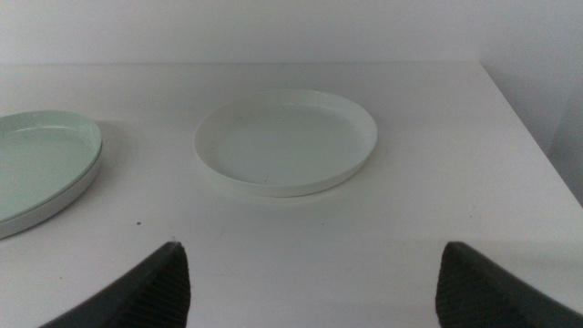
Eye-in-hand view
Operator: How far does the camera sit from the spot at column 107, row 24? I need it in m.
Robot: I'd estimate 0.602 m.
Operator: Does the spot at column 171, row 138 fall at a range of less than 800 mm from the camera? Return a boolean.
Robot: True
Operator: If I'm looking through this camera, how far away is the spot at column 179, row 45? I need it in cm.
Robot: Close to 61.4 cm.
